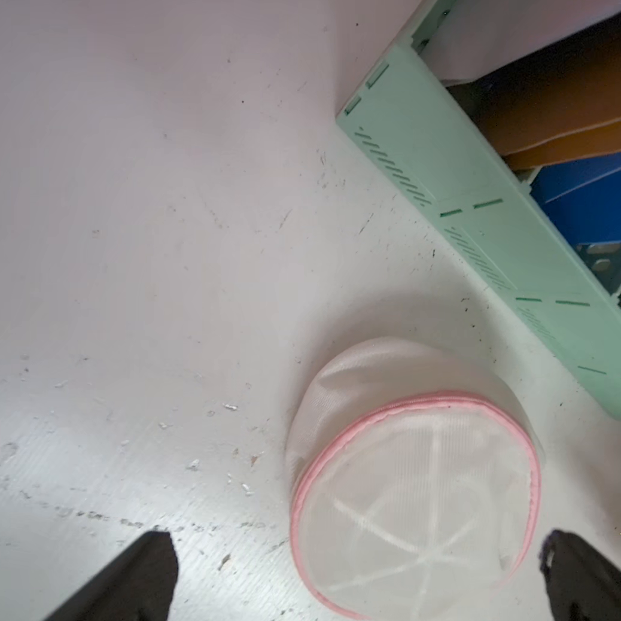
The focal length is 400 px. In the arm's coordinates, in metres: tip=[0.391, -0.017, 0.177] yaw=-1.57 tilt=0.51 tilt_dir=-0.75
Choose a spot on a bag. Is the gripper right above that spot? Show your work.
Bag: at (415, 505)
Spot straight below the gripper: (264, 389)
Error right in the image ≈ 0.072 m
Error up in the image ≈ -0.053 m
Image right, in the arm's axes = (cos(yaw), sin(yaw)) = (cos(-1.57), sin(-1.57)) = (0.001, -1.000)
Image up, in the arm's axes = (-sin(yaw), cos(yaw)) = (1.000, 0.001)
Move = error right * image right + error up * image up = 0.072 * (0.001, -1.000) + (-0.053) * (1.000, 0.001) = (-0.053, -0.072) m
New position = tip + move = (0.391, -0.017) + (-0.053, -0.072) = (0.338, -0.089) m
Length of the move = sqrt((-0.053)^2 + (-0.072)^2) = 0.089 m
Lined up (within 0.02 m)? 0.089 >= 0.02, so no
